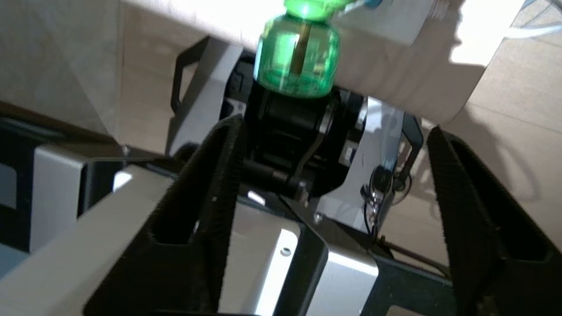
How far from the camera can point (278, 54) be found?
21.4 cm

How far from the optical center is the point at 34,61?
137.3cm

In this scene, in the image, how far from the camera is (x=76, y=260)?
0.29 metres

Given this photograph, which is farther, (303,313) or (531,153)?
(531,153)

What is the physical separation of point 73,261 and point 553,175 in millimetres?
1222

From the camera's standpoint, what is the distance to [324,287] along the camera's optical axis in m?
0.38

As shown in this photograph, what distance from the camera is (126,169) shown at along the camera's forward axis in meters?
0.42

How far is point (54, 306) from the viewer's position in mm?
253

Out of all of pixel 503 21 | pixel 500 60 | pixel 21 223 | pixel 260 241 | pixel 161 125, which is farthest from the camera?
pixel 161 125

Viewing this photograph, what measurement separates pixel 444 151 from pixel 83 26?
1.40 meters

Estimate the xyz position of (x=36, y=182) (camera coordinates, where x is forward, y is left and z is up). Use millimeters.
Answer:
(443, 269, -27)

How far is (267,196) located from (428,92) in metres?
0.21

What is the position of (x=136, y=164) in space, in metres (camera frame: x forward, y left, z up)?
(0.437, 0.159, -0.007)

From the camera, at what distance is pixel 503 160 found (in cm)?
108.7

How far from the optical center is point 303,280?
0.39 m

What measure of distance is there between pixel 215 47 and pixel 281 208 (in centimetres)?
59.1

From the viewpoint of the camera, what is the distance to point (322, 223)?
16.08 inches

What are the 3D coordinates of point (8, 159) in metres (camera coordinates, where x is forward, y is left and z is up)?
(0.454, 0.307, -0.001)

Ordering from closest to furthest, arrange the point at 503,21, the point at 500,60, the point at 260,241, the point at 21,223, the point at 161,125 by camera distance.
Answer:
the point at 503,21 → the point at 260,241 → the point at 21,223 → the point at 500,60 → the point at 161,125

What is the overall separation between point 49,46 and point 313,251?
131.7 centimetres

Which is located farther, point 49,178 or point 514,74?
point 514,74

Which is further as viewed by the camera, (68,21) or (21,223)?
(68,21)

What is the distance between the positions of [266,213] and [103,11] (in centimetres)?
110.4
